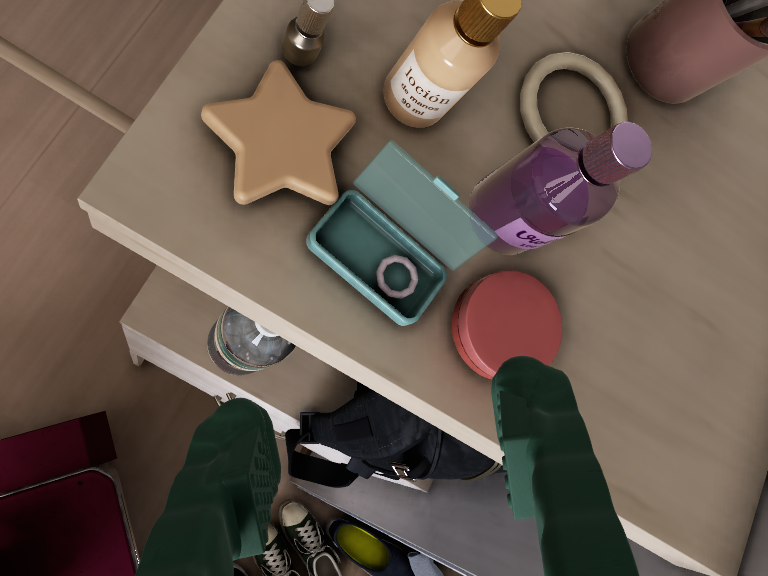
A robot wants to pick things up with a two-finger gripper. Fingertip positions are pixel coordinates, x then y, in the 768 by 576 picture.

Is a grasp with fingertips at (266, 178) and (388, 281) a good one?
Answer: No

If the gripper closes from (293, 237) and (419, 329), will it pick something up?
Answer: Yes

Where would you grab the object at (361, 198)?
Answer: [[286, 257], [349, 169]]

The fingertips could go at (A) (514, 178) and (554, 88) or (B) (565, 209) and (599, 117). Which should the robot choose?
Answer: B

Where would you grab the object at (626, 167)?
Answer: [[569, 127], [612, 207]]

